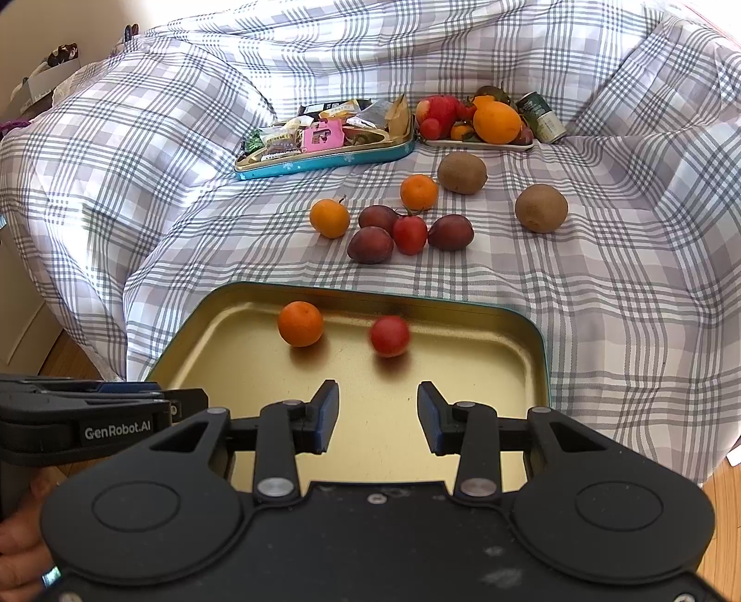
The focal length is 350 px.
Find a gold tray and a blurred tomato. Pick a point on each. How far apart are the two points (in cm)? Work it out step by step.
Gold tray: pixel (378, 421), depth ≈ 24.6 cm
Blurred tomato: pixel (389, 336), depth ≈ 26.2 cm
Gap in the image plane ≈ 6.2 cm
Depth gap = 26.2 − 24.6 = 1.6 cm
Distance = √(gap in the image plane² + depth gap²) = √(6.2² + 1.6²) = 6.4 cm
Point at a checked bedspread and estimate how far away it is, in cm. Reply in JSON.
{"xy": [602, 287], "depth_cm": 27.1}
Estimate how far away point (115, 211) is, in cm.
39.2
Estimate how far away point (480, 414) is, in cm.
8.8
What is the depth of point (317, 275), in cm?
33.5
